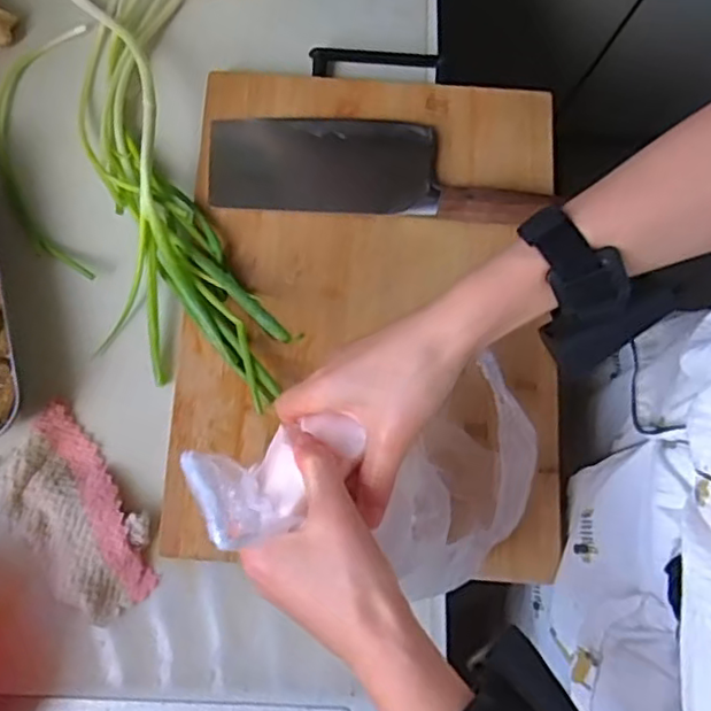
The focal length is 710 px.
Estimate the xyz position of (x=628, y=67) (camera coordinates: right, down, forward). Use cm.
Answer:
(47.5, -50.6, 126.2)

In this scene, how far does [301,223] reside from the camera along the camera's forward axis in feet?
1.882

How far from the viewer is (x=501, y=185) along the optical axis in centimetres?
60.1

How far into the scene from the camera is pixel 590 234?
14.12 inches

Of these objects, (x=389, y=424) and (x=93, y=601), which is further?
(x=93, y=601)

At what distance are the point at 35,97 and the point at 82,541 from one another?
15.32 inches

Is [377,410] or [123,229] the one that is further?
[123,229]

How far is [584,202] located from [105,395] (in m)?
0.386

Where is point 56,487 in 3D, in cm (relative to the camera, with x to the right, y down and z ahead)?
(-22.5, 9.9, 52.0)

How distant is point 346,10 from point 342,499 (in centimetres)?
48.3

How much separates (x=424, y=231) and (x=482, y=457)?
18.7cm

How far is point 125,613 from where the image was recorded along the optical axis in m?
0.523

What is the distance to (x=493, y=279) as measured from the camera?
1.217 ft

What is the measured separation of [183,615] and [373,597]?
0.224m

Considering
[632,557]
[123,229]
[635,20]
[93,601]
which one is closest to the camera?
[632,557]

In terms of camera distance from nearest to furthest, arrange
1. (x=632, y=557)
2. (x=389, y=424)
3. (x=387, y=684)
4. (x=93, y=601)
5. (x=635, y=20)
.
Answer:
(x=387, y=684) → (x=389, y=424) → (x=632, y=557) → (x=93, y=601) → (x=635, y=20)

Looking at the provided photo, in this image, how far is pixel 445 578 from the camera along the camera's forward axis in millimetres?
494

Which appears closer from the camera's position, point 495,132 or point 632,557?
point 632,557

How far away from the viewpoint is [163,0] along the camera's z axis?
0.619m

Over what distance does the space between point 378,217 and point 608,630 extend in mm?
334

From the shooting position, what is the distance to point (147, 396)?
0.561 metres

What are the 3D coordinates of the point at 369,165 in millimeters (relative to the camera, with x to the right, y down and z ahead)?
(11, -160, 590)

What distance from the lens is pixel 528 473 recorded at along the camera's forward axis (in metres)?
0.496
